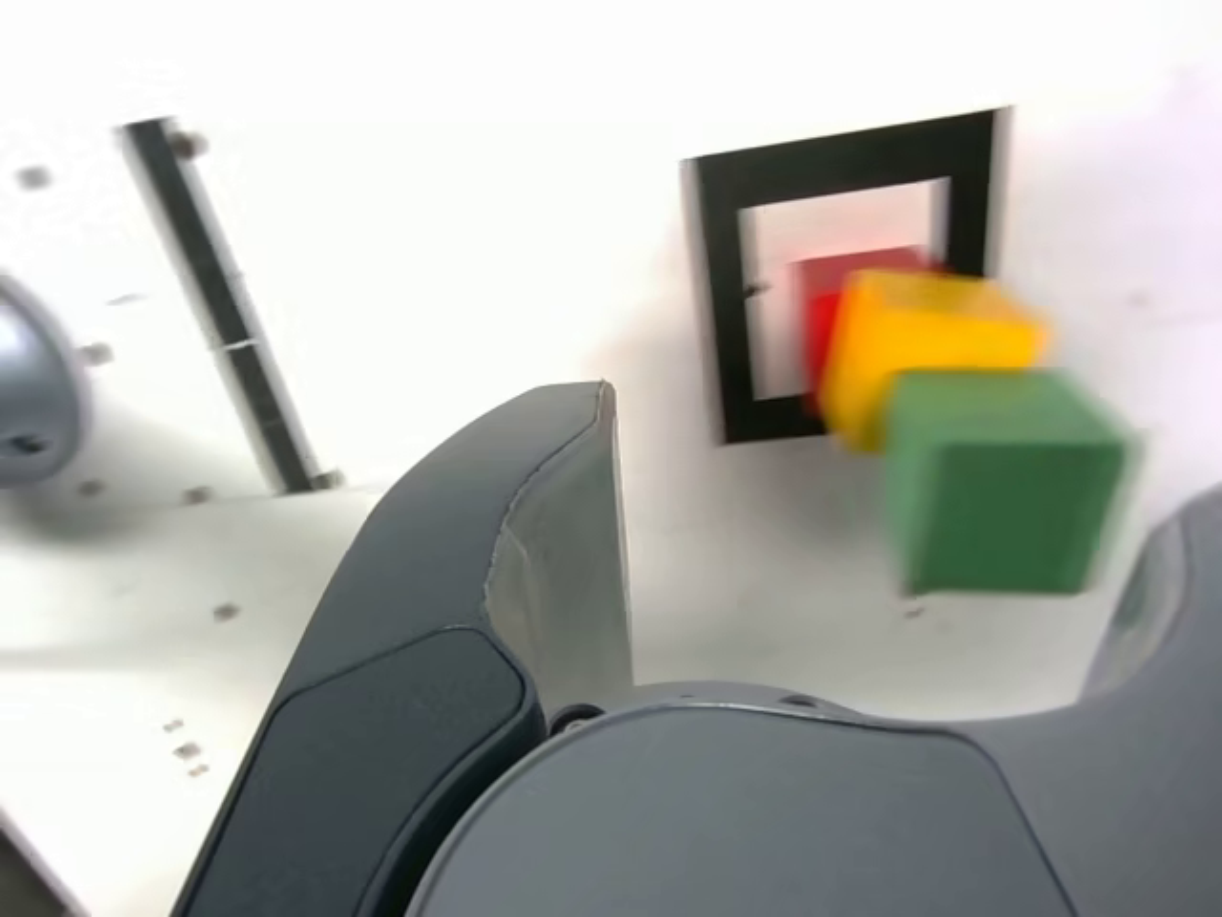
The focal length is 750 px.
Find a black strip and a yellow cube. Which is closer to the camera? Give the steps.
Black strip: pixel (220, 306), depth ≈ 28.3 cm
Yellow cube: pixel (930, 342), depth ≈ 18.4 cm
Compare the depths: 18.4 < 28.3
Closer to the camera: yellow cube
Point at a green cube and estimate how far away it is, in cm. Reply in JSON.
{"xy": [995, 476], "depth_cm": 15.5}
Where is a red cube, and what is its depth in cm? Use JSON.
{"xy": [833, 306], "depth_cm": 22.1}
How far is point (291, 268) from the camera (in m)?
0.273
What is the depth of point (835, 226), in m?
0.248
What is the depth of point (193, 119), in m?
0.251
